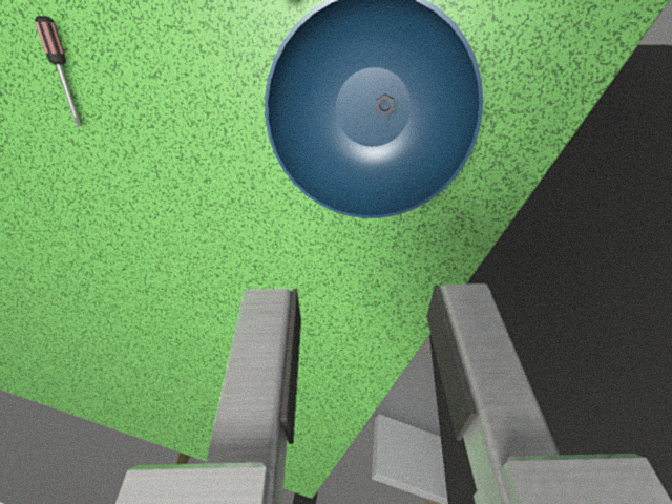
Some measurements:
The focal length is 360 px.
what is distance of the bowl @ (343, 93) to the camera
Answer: 0.340 m
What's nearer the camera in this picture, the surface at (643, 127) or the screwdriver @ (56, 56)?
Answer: the screwdriver @ (56, 56)
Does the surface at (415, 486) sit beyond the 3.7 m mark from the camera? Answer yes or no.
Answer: no
